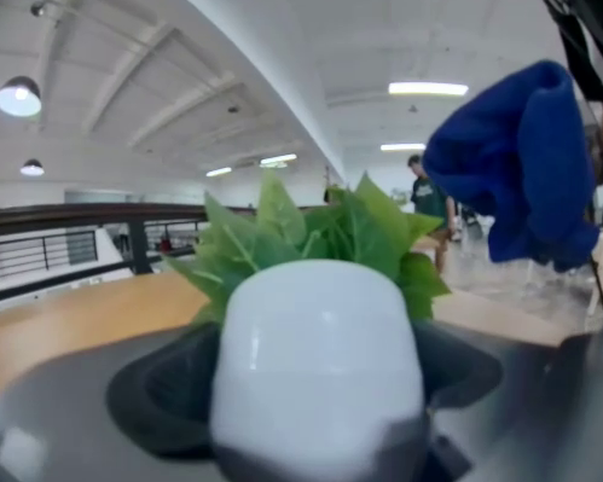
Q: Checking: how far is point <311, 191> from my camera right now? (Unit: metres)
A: Looking through the camera, point <311, 191> is about 6.28 m away.
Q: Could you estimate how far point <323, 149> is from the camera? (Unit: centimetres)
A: Point <323, 149> sits 309 cm from the camera.
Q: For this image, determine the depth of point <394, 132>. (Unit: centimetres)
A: The camera is separated from point <394, 132> by 438 cm.
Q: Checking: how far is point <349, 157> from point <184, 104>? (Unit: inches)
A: The segment joining point <349, 157> and point <184, 104> has a length of 200 in.
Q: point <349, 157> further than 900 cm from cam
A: no
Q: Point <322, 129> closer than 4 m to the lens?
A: yes
